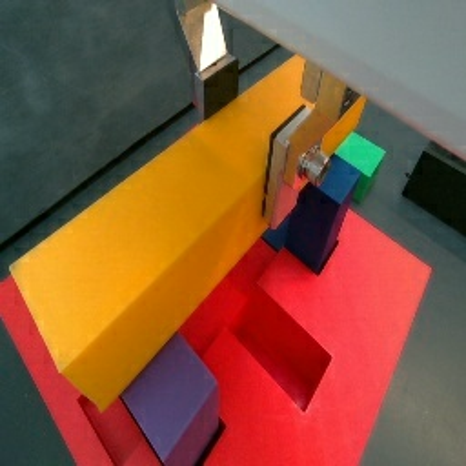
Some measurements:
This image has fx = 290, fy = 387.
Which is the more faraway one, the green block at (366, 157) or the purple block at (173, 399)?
The green block
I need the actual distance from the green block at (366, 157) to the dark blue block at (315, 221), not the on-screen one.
170 mm
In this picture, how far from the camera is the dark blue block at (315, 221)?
188 mm
